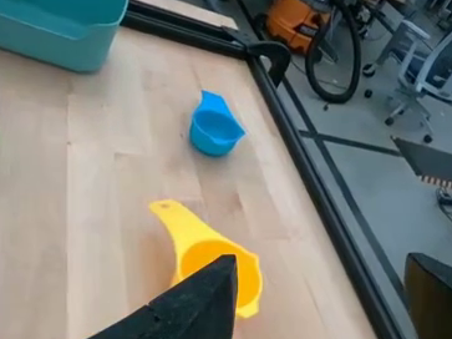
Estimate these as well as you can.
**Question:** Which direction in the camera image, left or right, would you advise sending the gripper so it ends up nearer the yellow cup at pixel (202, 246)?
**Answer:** Left

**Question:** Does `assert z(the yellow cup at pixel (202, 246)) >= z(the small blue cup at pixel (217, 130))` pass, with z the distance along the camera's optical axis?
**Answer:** No

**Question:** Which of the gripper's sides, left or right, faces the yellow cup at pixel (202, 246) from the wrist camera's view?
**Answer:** Left

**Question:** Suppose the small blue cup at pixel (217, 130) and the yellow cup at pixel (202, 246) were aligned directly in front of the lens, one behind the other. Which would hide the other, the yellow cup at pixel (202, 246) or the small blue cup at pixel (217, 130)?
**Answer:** The yellow cup

